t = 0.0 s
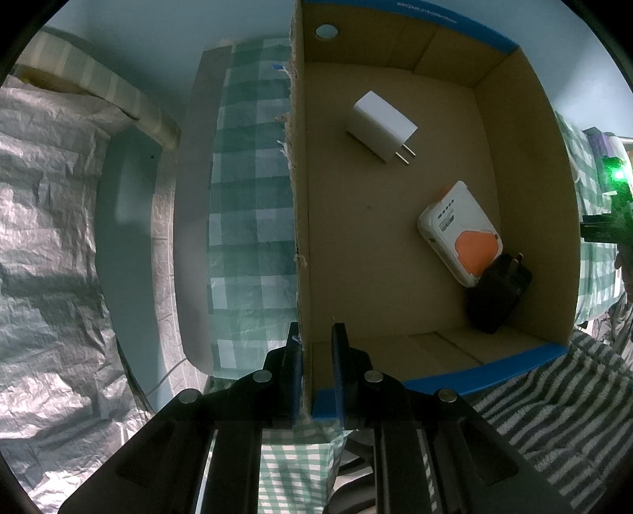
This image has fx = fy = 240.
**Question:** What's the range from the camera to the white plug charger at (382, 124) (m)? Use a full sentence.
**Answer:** In camera coordinates, the white plug charger at (382, 124) has a depth of 0.160 m.

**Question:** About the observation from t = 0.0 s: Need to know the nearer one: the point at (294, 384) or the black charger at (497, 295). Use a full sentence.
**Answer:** Of the two, the point at (294, 384) and the black charger at (497, 295), the one nearest the camera is the point at (294, 384).

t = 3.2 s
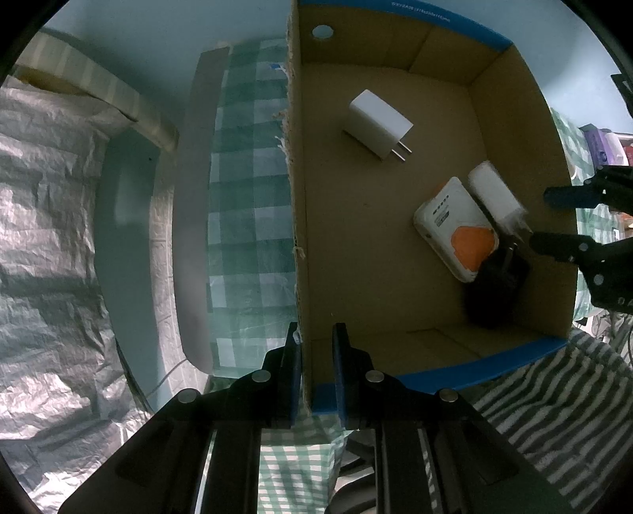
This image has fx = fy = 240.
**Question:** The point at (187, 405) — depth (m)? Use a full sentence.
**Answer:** From the look of it, the point at (187, 405) is 0.061 m from the camera.

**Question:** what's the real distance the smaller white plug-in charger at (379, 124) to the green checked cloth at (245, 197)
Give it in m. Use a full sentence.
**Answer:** As the crow flies, the smaller white plug-in charger at (379, 124) to the green checked cloth at (245, 197) is 0.133 m.

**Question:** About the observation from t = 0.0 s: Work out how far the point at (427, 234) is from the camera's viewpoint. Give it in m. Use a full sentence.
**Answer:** From the lens, the point at (427, 234) is about 0.194 m away.

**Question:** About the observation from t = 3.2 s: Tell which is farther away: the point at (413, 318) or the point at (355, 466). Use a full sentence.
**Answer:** Between the point at (355, 466) and the point at (413, 318), the one that lies farther from the camera is the point at (355, 466).

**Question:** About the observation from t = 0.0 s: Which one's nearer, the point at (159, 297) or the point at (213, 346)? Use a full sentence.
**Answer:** Between the point at (159, 297) and the point at (213, 346), the one more in the foreground is the point at (213, 346).

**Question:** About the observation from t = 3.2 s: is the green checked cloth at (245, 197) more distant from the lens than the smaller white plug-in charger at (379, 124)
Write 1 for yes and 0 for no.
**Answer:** 1

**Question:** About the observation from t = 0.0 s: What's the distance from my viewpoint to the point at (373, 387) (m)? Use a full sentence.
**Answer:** The distance between the lens and the point at (373, 387) is 0.074 m.

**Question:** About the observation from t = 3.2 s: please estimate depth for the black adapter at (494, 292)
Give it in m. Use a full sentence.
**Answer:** Relative to the camera, the black adapter at (494, 292) sits at a depth of 0.176 m.

